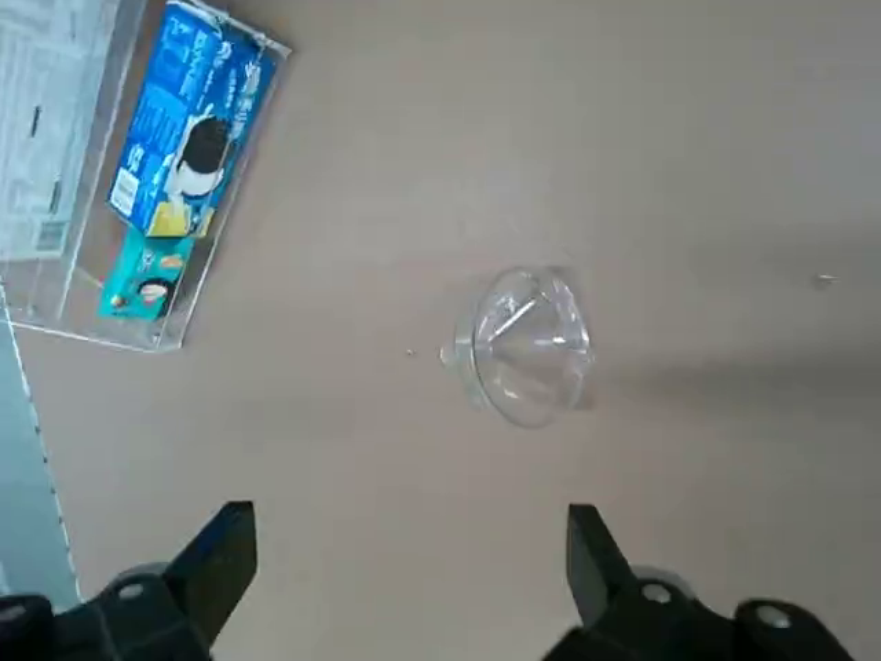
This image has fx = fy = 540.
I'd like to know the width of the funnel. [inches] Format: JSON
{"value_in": 4.6}

